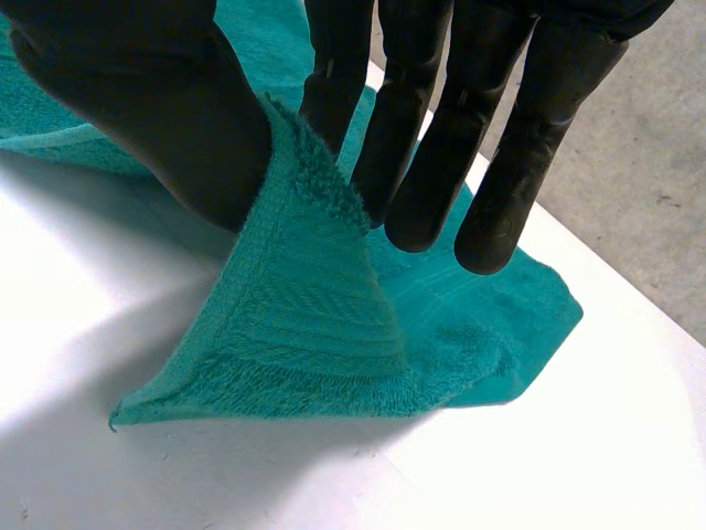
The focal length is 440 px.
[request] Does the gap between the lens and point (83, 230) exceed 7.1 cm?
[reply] Yes
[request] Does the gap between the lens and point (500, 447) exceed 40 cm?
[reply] No
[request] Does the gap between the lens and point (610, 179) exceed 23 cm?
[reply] Yes
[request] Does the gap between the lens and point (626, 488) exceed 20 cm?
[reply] Yes
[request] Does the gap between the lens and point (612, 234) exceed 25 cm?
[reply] Yes
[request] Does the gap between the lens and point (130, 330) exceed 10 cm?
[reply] Yes
